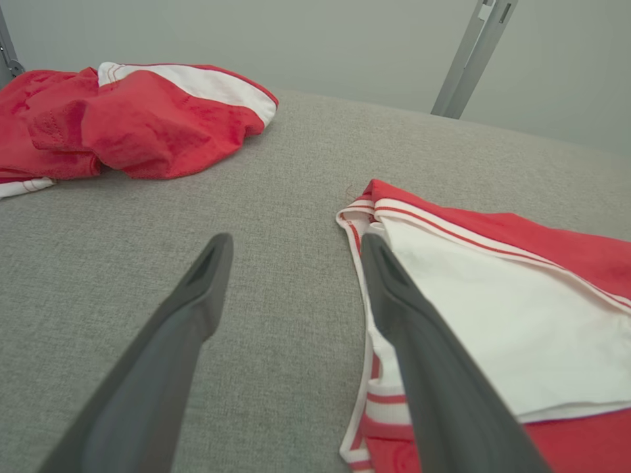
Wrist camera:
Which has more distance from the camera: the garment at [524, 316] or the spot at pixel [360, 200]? spot at pixel [360, 200]
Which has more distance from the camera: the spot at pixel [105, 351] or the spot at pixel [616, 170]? spot at pixel [616, 170]
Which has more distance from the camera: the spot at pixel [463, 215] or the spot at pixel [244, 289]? spot at pixel [463, 215]
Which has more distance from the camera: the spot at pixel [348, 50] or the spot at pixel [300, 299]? spot at pixel [348, 50]
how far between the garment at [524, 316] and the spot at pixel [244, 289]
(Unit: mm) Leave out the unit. 153
